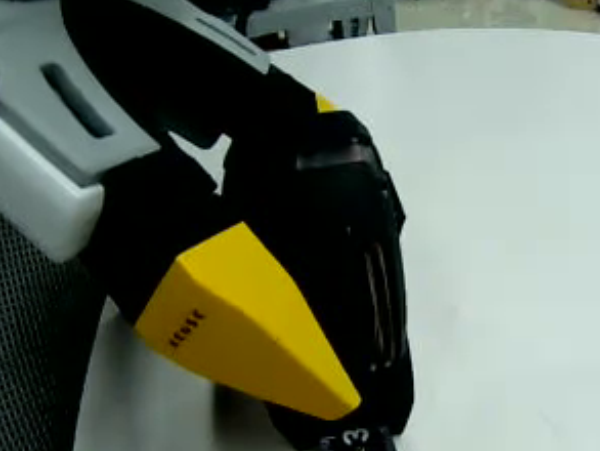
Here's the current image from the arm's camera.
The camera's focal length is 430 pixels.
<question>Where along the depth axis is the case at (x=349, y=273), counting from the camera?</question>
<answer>99 millimetres</answer>
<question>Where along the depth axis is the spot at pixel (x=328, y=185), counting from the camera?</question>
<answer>102 millimetres</answer>
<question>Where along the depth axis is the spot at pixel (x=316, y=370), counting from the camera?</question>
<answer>85 millimetres</answer>
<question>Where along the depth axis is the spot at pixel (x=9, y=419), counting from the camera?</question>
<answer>141 millimetres</answer>
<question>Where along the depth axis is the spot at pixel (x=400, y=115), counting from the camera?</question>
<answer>290 millimetres</answer>
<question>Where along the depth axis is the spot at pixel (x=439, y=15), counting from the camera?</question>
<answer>3087 millimetres</answer>
